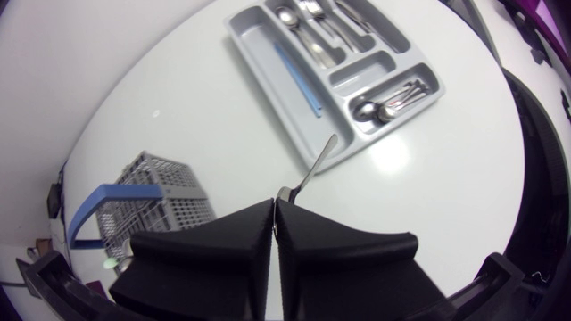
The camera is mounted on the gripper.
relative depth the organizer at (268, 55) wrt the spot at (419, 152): 10 centimeters
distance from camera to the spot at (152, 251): 4 centimeters
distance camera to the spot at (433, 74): 26 centimeters
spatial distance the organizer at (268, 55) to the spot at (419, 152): 33 centimeters
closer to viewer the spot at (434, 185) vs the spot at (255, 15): the spot at (434, 185)
